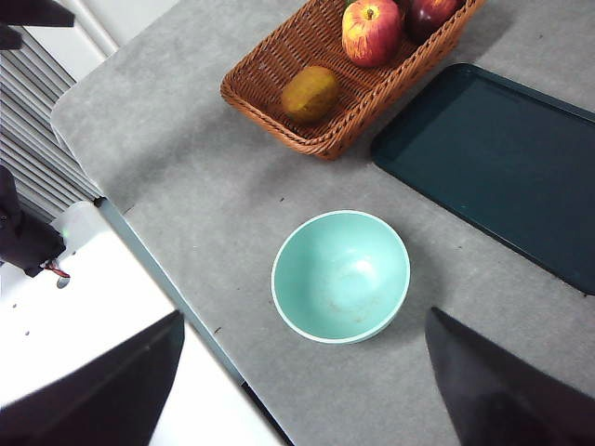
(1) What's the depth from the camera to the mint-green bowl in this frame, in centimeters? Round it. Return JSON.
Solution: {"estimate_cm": 41}
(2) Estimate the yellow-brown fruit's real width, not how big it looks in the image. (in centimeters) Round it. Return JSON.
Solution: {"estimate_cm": 7}
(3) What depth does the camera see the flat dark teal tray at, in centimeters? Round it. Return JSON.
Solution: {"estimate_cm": 42}
